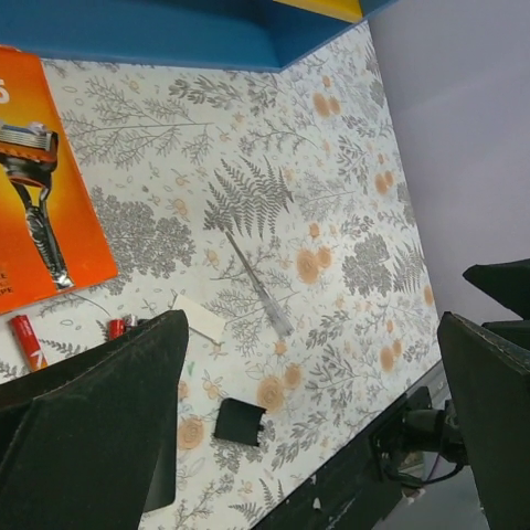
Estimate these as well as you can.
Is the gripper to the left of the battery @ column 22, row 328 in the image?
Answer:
No
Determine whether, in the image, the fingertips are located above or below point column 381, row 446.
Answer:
Above
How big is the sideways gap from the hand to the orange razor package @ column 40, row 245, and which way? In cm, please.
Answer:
Left: 19.2 cm
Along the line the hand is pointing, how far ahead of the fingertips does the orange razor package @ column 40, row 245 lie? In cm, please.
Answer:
12.0 cm
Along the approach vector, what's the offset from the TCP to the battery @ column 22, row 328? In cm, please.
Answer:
7.2 cm
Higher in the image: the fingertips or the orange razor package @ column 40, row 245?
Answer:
The orange razor package @ column 40, row 245
